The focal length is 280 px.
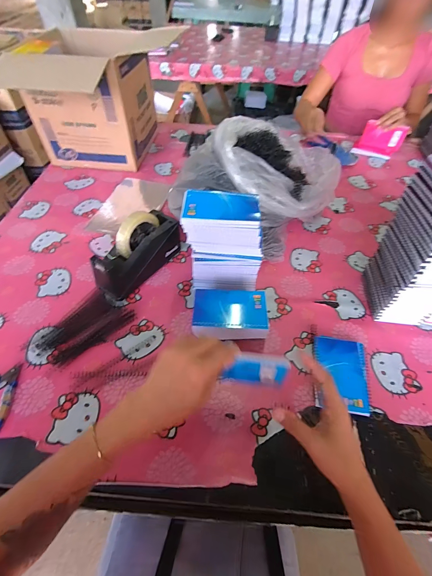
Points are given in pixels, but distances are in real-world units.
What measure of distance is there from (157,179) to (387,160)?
0.830 m

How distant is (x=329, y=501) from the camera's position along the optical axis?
389 millimetres

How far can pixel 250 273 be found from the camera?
0.572 m

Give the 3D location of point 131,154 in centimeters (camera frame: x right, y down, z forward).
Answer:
(-26.5, -42.0, 88.4)

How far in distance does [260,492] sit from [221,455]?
7.3 centimetres

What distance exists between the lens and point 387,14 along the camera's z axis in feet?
3.152

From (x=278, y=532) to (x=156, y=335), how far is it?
42.3 cm

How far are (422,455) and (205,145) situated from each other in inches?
27.61

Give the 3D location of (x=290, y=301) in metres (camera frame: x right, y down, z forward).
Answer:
(0.161, 0.030, 0.607)

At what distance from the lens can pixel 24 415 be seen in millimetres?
451

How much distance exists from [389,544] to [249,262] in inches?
16.98

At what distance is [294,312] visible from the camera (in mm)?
591

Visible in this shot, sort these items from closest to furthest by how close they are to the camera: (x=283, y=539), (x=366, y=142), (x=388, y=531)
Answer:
(x=388, y=531) < (x=283, y=539) < (x=366, y=142)

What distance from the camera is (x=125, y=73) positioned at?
0.768 meters

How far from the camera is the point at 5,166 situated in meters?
1.972

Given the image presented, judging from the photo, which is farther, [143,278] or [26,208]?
[26,208]

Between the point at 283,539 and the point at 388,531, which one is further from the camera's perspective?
the point at 283,539

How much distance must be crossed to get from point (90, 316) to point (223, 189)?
1.260 feet

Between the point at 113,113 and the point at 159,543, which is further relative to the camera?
the point at 113,113

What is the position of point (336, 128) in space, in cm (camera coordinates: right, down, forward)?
(53.6, -71.2, 126.0)

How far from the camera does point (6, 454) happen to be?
42.0cm

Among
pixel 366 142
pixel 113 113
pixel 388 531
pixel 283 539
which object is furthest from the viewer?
pixel 366 142

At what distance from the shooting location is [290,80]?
1830 millimetres
